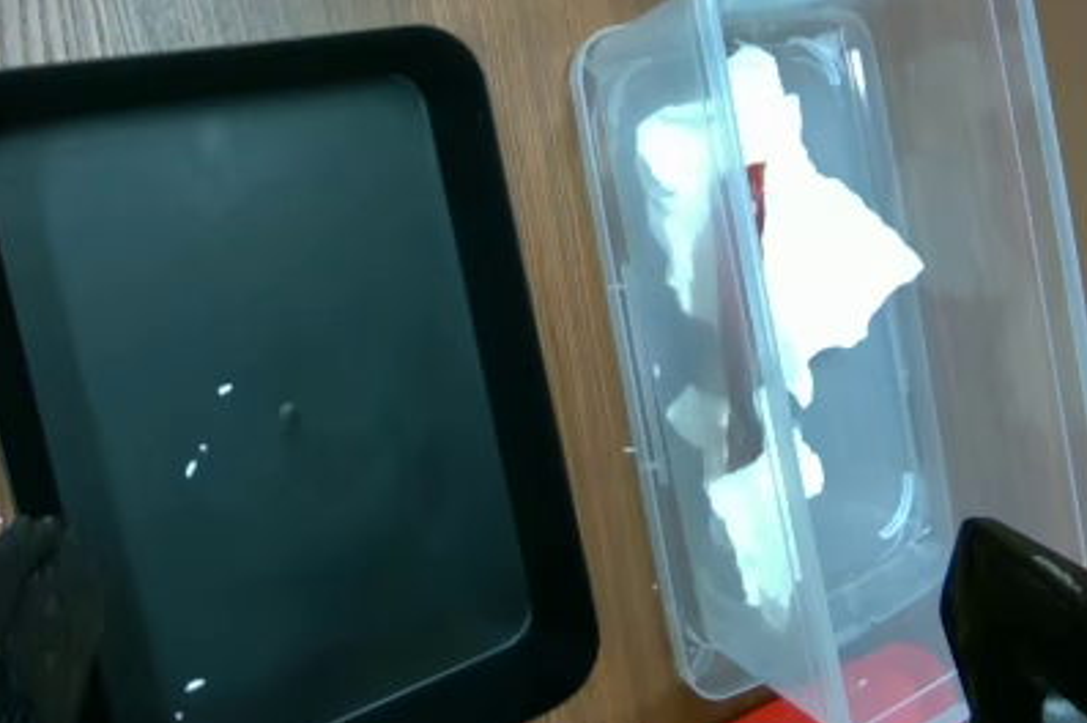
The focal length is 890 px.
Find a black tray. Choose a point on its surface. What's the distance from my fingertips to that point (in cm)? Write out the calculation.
Where the fingertips would meet: at (512, 566), depth ≈ 9.5 cm
Black tray: at (225, 209), depth ≈ 33.9 cm
Ahead = object depth - fingertip depth = 33.9 - 9.5 = 24.4 cm
Right of the fingertips ≈ -11.2 cm
Down from the fingertips ≈ -5.0 cm
Straight-line distance = sqrt(ahead^2 + right^2 + down^2) = sqrt(24.4^2 + (-11.2)^2 + (-5.0)^2) = 27.3 cm
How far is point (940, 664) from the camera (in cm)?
38.8
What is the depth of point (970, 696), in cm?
9.0
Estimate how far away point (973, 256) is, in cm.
44.7
